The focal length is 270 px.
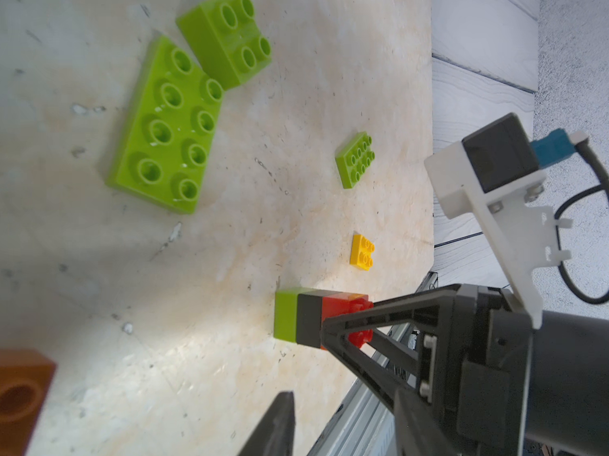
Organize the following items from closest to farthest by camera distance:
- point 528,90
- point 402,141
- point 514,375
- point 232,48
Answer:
point 514,375
point 232,48
point 402,141
point 528,90

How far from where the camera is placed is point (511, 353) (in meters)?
0.084

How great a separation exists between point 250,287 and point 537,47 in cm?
71.7

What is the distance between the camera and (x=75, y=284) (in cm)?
10.6

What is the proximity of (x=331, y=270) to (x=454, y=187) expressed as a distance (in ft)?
0.492

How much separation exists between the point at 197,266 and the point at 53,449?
0.075 m

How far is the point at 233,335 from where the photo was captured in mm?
161

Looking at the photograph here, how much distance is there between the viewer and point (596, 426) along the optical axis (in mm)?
79

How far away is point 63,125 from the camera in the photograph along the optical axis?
4.17 inches

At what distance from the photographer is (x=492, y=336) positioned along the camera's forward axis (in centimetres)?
8.9

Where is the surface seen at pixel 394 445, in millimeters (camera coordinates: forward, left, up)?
(399, -145, -327)

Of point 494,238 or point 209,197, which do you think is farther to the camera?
point 209,197

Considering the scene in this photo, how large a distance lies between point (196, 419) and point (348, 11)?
337 millimetres

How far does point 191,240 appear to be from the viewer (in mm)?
142

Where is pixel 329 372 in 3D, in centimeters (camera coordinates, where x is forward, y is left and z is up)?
(24.8, -2.5, -12.9)

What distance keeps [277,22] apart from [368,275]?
0.246 m

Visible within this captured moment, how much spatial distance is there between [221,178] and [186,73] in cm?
4.6

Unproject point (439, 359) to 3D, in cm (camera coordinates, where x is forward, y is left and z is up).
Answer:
(10.1, -5.5, -5.0)

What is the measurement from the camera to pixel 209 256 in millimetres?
149

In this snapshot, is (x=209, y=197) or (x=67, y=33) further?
(x=209, y=197)

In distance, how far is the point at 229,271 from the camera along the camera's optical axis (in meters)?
0.159

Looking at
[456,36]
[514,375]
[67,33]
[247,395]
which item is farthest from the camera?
[456,36]

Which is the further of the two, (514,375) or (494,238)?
(494,238)
